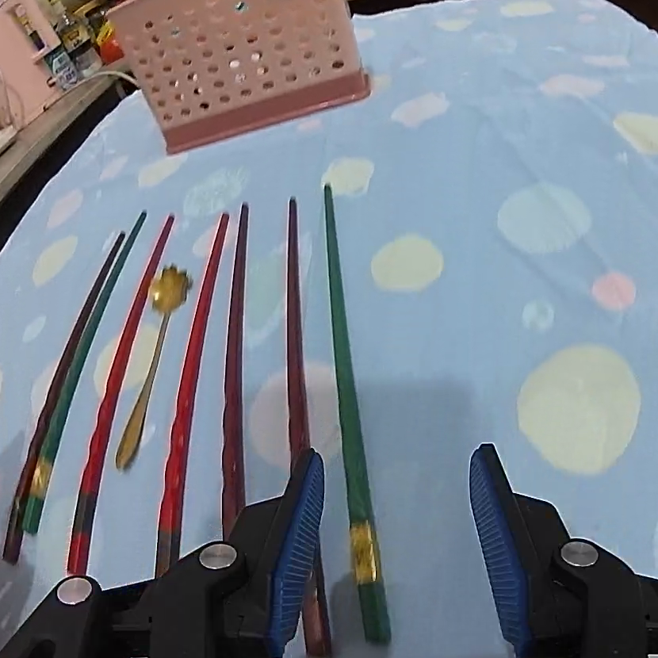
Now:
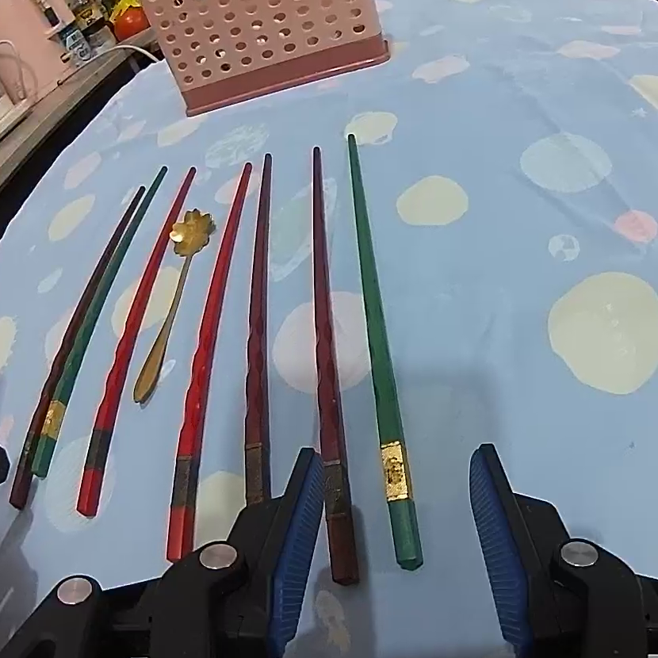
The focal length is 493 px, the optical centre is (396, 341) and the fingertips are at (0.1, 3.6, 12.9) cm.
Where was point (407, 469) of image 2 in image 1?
[377, 550]
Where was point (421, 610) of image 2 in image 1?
out of view
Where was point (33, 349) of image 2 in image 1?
[20, 400]
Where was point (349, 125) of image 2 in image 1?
[325, 174]
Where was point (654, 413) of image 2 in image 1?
[623, 492]
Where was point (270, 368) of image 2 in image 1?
[246, 441]
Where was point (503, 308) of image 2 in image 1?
[474, 384]
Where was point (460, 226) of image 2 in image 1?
[434, 291]
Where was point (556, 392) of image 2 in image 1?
[524, 473]
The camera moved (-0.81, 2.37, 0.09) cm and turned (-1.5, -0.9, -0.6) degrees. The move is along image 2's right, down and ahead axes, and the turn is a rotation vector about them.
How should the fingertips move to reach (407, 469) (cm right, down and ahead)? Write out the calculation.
In image 1: (377, 550)
Lens distortion: too large to triangulate
Estimated depth ≈ 15.1 cm
Right of the camera = (x − centre x) × depth / focal length = (407 − 396) × 15.1 / 493 = 0.3 cm
Down from the camera = (y − centre y) × depth / focal length = (469 − 341) × 15.1 / 493 = 3.9 cm
From the fingertips = (right, down, depth) − fingertips = (0.3, 3.9, 15.1) − (0.1, 3.6, 12.9) = (0.2, 0.3, 2.2) cm
Between the fingers? no
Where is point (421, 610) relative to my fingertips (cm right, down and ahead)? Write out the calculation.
In image 1: out of view, so can't triangulate
Estimated depth ≈ 12.4 cm
Right of the camera ≈ 0.7 cm
Down from the camera ≈ 7.6 cm
From the fingertips = (right, down, depth) − fingertips = (0.7, 7.6, 12.4) − (0.1, 3.6, 12.9) = (0.6, 4.0, -0.5) cm
Between the fingers? no
